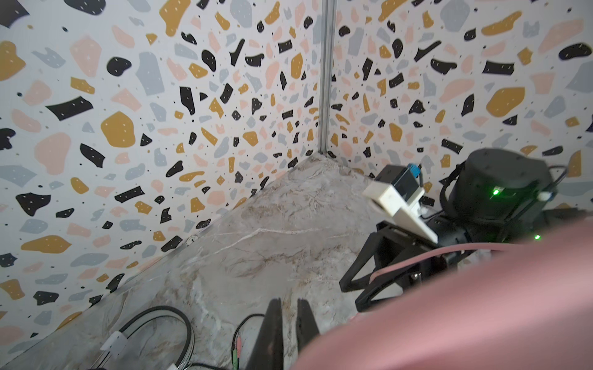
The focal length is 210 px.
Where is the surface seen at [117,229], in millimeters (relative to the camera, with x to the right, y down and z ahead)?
(-414, 77, 491)

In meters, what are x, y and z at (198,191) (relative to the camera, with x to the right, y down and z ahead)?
(-0.272, -0.009, 0.602)

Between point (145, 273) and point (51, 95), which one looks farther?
point (145, 273)

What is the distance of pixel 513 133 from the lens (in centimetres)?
49.2

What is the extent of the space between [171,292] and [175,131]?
0.37 metres

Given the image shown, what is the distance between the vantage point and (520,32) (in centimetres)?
42.1

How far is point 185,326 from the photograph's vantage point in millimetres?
467

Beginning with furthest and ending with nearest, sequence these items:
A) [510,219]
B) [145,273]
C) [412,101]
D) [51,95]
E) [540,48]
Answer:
[412,101] → [145,273] → [540,48] → [51,95] → [510,219]

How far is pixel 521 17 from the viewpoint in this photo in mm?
412

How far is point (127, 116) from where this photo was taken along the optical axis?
1.359 ft

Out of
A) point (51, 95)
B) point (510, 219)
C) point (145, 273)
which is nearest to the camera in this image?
point (510, 219)

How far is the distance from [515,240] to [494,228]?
2.5 cm

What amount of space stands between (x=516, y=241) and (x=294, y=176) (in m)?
0.63

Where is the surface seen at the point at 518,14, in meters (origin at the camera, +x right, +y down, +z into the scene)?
(0.447, -0.335, 0.413)

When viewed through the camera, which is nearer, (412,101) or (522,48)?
(522,48)

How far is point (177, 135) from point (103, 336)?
17.81 inches

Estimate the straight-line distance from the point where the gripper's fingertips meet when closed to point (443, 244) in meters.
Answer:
0.21

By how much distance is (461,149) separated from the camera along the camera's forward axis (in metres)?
0.58

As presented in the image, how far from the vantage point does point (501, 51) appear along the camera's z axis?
17.68 inches

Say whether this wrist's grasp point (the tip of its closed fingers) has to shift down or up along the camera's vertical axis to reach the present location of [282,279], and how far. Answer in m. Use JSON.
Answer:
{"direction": "down", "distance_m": 0.151}

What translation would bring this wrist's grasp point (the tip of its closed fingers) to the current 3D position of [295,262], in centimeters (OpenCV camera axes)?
(0.9, 11.9, 46.3)

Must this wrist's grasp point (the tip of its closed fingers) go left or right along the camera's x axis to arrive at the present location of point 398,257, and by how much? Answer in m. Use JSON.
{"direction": "right", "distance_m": 0.115}

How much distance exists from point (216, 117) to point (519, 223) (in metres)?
0.59

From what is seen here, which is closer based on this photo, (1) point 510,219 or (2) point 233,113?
(1) point 510,219

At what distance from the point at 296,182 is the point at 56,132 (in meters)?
0.60

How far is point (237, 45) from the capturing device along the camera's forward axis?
0.50m

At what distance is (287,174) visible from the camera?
83.0cm
